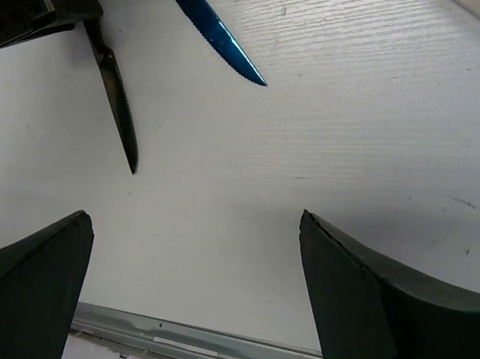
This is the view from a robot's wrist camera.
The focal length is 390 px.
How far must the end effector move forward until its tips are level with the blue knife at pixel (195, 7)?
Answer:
Looks like 22.8 centimeters.
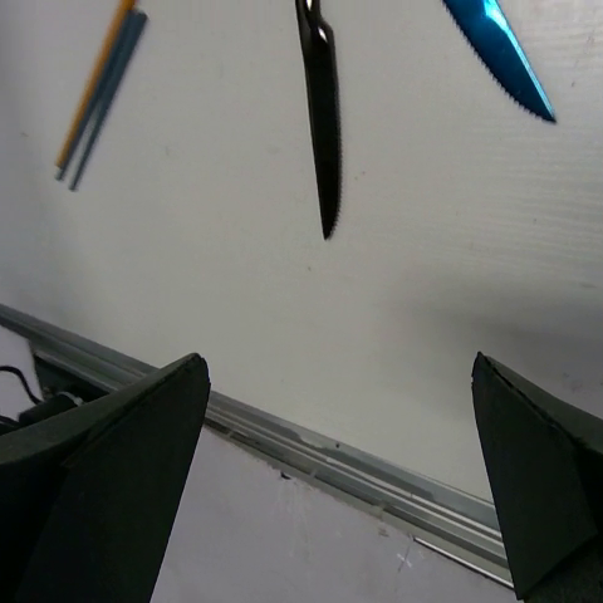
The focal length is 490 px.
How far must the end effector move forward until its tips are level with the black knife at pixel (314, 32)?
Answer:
Looks like 20.3 centimeters.
